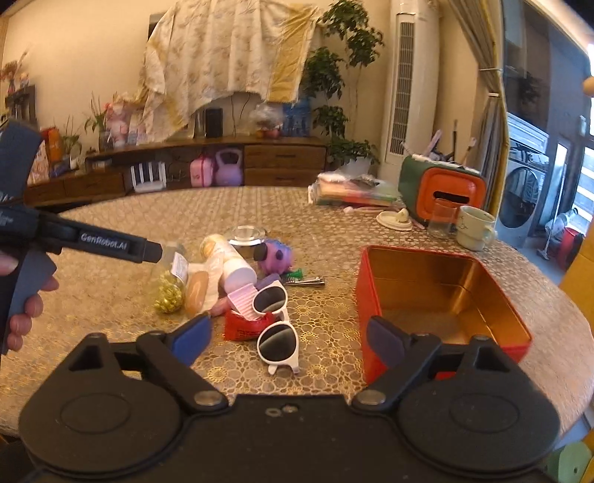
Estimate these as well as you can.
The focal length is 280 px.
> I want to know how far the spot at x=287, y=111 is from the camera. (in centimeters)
about 173.6 cm
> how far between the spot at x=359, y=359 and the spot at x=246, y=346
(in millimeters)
about 120 mm
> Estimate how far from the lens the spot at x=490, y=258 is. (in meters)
about 0.474 m
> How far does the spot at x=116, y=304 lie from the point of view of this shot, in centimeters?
about 31.4 cm
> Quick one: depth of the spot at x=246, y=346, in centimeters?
about 27.9 cm
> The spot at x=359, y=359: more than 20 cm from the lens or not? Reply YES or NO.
YES
